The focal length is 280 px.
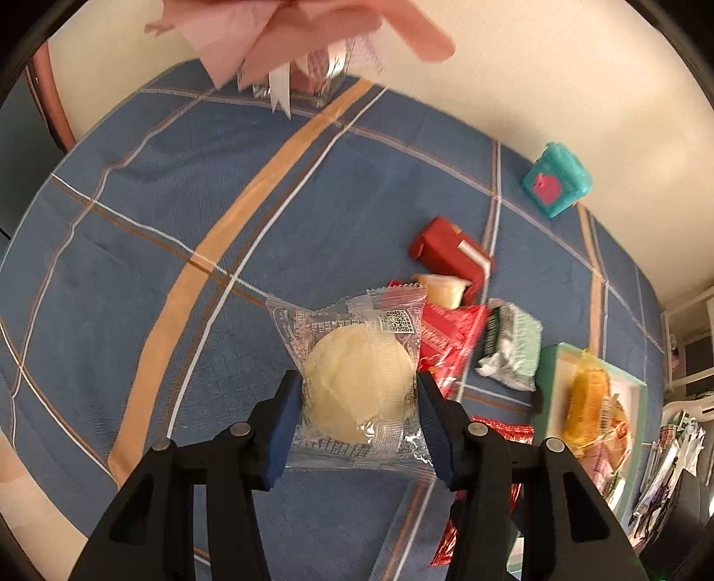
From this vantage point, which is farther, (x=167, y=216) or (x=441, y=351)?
(x=167, y=216)

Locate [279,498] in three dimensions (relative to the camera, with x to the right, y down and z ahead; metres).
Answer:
(-0.053, 0.133, 0.152)

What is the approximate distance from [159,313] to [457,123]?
45.0 centimetres

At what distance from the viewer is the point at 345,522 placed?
0.154 metres

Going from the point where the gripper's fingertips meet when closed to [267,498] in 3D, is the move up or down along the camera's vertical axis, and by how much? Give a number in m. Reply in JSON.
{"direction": "down", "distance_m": 0.099}

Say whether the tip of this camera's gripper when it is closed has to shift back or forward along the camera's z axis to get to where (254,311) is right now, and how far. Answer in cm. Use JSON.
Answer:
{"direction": "forward", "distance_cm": 6.0}

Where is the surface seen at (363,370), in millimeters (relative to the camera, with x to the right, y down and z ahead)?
(3, 24, 103)

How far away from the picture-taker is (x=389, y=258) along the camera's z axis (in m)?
0.227

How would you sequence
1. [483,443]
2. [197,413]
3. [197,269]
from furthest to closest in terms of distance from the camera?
[197,269] > [197,413] > [483,443]

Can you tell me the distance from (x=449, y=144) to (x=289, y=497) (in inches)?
16.28

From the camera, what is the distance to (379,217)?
238 mm

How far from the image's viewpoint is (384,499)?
0.165m

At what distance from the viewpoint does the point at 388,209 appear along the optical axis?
0.796 feet

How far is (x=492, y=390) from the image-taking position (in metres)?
0.209

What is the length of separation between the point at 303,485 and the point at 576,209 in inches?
21.48

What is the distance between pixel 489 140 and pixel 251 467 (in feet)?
1.559

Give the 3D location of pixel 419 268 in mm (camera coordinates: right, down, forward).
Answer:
(54, -33, 229)

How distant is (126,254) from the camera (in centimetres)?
17.7

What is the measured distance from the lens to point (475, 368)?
19.9cm

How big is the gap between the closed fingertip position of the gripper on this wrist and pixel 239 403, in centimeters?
9.3

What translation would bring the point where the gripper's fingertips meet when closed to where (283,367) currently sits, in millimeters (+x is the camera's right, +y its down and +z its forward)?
(-50, 7, 52)

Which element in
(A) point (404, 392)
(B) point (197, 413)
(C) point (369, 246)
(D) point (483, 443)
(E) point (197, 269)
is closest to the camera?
(D) point (483, 443)

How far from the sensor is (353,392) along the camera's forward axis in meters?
0.099

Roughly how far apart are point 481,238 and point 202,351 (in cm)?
27.2

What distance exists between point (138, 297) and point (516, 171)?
1.585ft

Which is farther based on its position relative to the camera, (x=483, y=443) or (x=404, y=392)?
(x=404, y=392)

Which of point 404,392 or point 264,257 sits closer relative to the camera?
point 404,392
